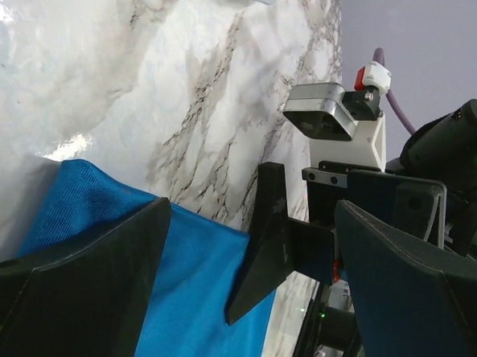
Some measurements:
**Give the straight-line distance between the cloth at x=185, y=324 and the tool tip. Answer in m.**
0.082

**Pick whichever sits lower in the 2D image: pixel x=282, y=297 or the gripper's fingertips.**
pixel x=282, y=297

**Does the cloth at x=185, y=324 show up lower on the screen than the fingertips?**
yes

